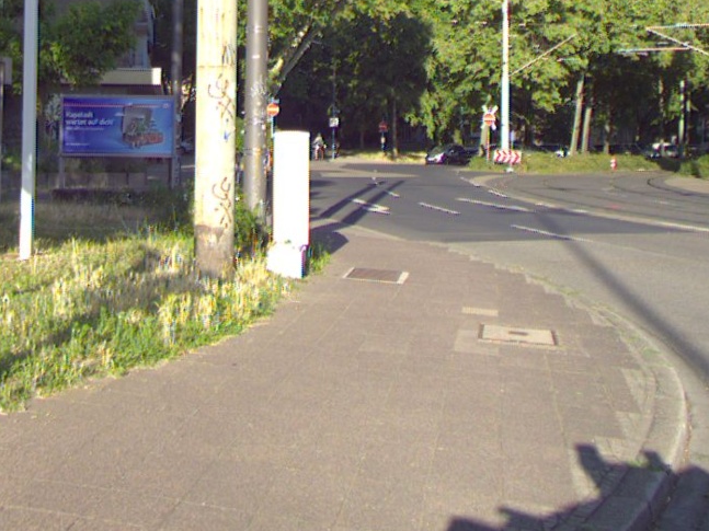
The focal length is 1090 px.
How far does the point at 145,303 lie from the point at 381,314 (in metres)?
2.13

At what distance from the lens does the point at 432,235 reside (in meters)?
16.5

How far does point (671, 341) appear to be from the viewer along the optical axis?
29.7 ft

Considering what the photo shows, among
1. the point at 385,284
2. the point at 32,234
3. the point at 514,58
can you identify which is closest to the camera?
the point at 385,284

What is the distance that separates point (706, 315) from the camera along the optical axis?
1030cm

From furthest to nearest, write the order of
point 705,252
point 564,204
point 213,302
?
point 564,204
point 705,252
point 213,302

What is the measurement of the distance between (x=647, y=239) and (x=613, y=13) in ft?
161

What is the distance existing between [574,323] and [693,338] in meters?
0.85

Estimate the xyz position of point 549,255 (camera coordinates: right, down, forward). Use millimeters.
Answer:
(2473, -160, 15102)

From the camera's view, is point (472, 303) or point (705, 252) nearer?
point (472, 303)

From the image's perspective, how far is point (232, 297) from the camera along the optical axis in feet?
27.0

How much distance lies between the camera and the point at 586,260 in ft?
47.9

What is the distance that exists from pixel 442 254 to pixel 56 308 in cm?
711

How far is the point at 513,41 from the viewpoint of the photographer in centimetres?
6104

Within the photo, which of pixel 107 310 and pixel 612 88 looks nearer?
pixel 107 310

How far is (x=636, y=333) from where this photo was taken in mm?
8793

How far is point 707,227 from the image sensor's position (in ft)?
64.5

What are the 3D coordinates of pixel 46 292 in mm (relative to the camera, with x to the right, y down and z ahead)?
(-2089, 198, 7245)

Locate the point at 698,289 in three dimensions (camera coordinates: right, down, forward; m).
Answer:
(3.38, 0.19, 11.96)

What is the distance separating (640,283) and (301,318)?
5.31 metres

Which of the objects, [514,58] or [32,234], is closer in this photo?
[32,234]

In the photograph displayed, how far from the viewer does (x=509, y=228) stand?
19527mm

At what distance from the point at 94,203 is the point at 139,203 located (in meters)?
0.70
